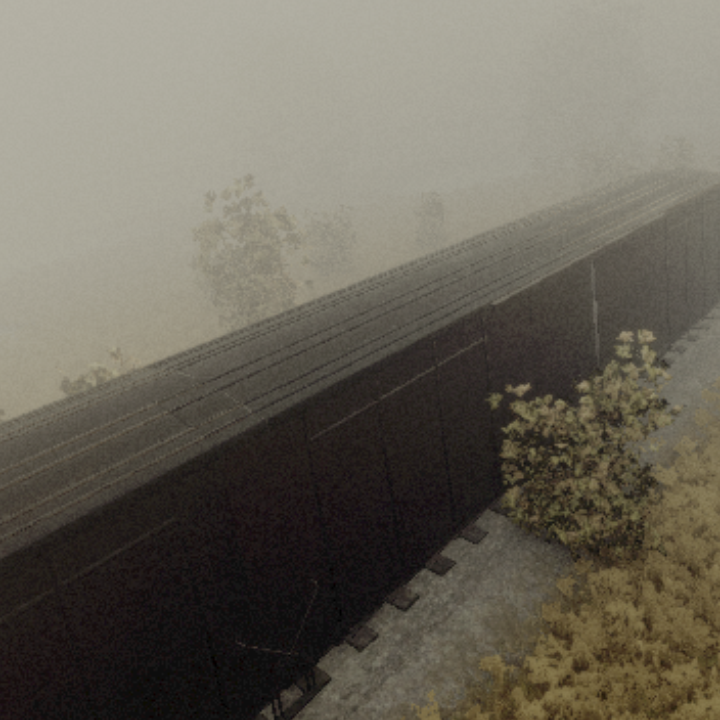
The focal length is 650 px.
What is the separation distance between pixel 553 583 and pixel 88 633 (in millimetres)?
8055

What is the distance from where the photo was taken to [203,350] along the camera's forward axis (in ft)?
34.8

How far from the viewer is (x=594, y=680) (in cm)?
1059

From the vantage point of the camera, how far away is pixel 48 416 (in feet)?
29.0

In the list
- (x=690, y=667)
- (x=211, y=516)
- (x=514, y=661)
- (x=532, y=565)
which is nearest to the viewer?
(x=211, y=516)

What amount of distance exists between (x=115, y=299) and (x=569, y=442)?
32.1 metres

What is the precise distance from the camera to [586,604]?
39.2 ft

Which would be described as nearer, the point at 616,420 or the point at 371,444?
the point at 371,444

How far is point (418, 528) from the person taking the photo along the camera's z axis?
10.8 metres

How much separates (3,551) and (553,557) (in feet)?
31.1

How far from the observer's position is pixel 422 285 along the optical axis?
1187cm

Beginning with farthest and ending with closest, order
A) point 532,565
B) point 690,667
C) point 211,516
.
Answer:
1. point 532,565
2. point 690,667
3. point 211,516

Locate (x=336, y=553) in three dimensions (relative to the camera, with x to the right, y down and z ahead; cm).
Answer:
(-31, 261, 961)

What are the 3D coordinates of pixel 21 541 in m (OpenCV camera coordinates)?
(-3.20, 1.66, 6.59)

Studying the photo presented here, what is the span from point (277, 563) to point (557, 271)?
24.3 ft

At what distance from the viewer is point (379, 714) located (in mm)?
10293

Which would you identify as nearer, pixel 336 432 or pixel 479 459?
pixel 336 432

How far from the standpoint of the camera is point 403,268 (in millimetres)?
13753

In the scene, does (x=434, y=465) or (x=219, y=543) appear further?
(x=434, y=465)
